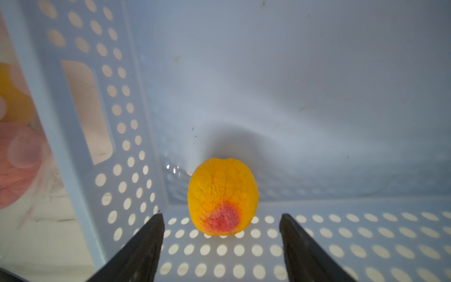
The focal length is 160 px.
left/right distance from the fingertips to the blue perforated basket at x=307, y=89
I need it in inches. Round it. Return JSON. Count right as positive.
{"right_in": 3}

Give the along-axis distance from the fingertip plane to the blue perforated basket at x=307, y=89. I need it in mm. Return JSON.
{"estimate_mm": 78}

